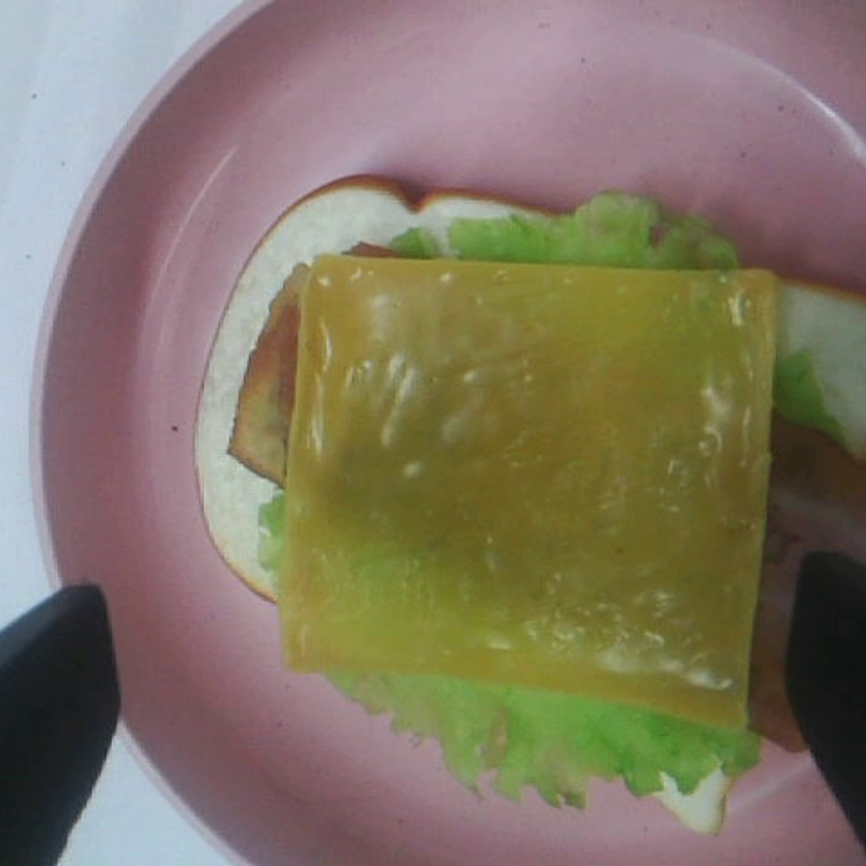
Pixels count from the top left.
how should the end effector move to reach the cheese, relative to itself
Report lengths in mm.
right by 18 millimetres, up by 5 millimetres, forward by 44 millimetres
Sideways adjustment for the plate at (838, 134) in mm?
right by 79 millimetres
How far ahead of your fingertips is the plate, counting only the way the gripper faces in mm?
80 millimetres
